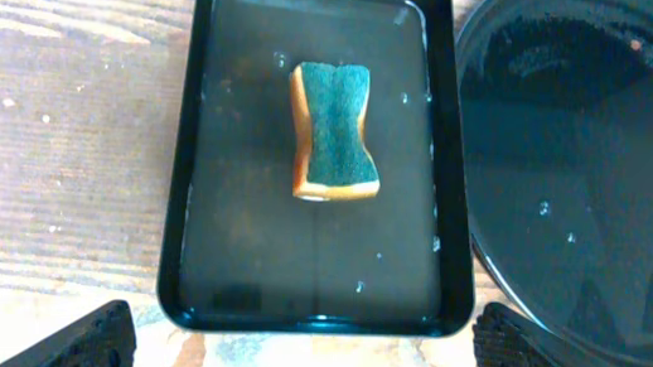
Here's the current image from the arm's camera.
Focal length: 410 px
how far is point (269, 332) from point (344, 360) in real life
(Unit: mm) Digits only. 53
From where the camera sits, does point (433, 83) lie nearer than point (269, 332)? no
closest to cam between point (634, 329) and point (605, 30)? point (634, 329)
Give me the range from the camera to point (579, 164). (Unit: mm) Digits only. 338
